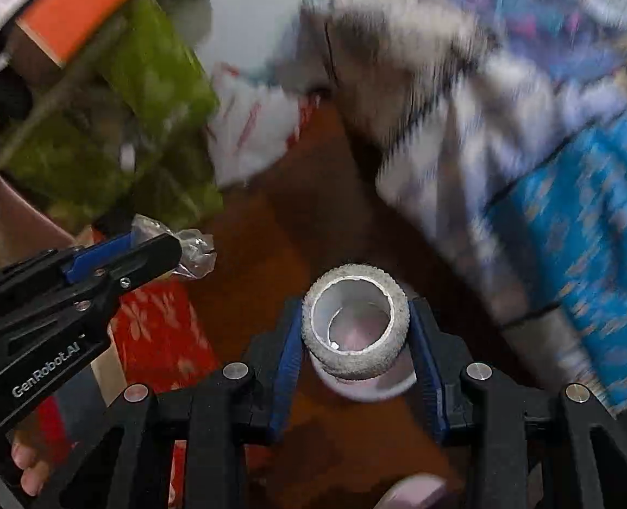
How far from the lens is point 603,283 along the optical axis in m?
0.204

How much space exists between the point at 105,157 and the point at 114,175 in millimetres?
46

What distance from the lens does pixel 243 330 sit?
29.50 inches

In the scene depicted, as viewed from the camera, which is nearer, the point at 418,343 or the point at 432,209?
the point at 418,343

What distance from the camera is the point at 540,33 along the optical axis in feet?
0.773

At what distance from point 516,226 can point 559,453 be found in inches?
10.00

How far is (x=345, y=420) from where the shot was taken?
0.611 meters

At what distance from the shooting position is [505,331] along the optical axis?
312 millimetres

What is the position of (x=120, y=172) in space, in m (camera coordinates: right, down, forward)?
(-0.379, -0.148, 0.563)

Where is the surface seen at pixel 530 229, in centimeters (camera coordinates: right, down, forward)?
(18.6, -1.9, 24.5)

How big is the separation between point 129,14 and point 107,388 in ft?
1.822

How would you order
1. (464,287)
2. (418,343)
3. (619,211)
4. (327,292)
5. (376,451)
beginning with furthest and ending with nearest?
(464,287)
(376,451)
(619,211)
(327,292)
(418,343)

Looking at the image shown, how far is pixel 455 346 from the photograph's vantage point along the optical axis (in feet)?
0.271

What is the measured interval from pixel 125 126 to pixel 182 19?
449 mm

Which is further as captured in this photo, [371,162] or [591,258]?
[371,162]

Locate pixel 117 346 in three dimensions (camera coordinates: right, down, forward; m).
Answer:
(-0.305, 0.146, 0.443)

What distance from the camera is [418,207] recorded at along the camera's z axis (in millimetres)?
342

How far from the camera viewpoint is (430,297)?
65.2 centimetres

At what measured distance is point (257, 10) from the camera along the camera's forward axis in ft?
2.639

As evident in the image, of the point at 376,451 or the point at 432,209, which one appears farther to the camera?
the point at 376,451

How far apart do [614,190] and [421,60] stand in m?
0.208

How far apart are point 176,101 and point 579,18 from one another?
63.4cm

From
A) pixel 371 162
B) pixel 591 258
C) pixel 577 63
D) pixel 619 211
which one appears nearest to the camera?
pixel 619 211
